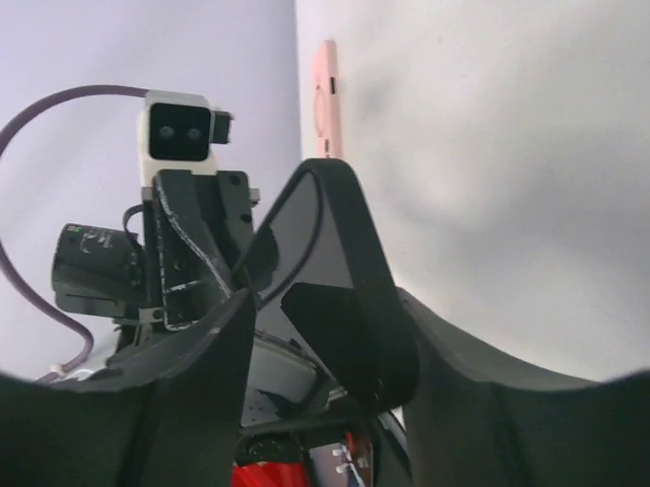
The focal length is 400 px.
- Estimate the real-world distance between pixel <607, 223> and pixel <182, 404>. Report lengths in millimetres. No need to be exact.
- 153 mm.
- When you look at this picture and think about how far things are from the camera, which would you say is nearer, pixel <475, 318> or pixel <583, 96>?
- Pixel <583, 96>.
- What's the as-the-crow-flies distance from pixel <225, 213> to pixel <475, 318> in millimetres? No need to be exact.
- 160 mm.
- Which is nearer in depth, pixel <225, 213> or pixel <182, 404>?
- Pixel <182, 404>.
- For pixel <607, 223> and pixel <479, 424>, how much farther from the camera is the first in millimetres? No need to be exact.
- 81 mm.
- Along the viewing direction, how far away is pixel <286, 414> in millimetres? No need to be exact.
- 191 mm.
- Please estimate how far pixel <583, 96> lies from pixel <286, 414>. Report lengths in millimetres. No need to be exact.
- 186 mm.
